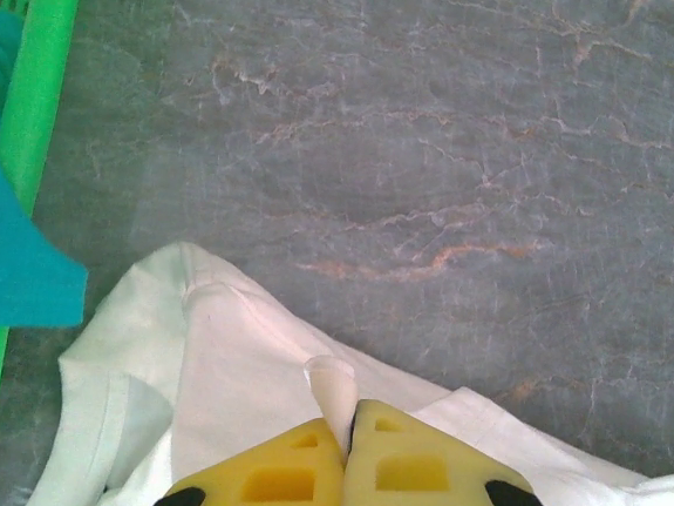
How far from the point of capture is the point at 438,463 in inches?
2.73

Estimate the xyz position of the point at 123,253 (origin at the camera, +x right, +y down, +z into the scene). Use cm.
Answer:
(-12.4, 0.0, 26.8)

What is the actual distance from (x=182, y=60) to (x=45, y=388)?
20.6cm

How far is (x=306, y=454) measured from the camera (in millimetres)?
72

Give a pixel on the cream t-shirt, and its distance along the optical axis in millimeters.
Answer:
(230, 365), 255 millimeters

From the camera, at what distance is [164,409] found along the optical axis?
262 millimetres

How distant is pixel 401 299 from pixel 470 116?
139mm

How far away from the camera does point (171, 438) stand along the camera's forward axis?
0.810 ft

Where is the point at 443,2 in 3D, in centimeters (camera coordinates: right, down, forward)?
(7.6, -17.7, 32.7)

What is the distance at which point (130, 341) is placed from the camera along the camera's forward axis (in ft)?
0.84

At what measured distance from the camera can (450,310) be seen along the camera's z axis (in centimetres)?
31.6

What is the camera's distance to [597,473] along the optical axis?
1.006ft

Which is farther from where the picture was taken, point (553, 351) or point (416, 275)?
point (553, 351)

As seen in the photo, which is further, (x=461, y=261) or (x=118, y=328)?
(x=461, y=261)

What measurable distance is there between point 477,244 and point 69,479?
0.947ft

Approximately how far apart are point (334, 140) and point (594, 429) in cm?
28.6

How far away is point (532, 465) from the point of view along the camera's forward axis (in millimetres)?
296

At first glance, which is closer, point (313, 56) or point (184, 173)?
point (184, 173)

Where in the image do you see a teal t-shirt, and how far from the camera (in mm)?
(6, 236), 159 mm
